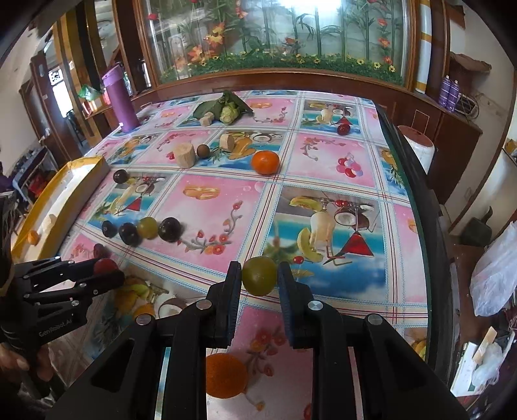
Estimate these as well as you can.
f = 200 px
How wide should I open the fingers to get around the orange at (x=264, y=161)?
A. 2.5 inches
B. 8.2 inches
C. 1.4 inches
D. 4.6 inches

C

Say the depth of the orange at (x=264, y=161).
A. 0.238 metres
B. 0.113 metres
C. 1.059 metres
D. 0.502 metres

A

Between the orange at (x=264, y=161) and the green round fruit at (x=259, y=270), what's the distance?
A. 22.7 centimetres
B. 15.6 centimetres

B

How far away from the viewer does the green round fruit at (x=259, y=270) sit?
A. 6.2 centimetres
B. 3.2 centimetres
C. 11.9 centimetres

C

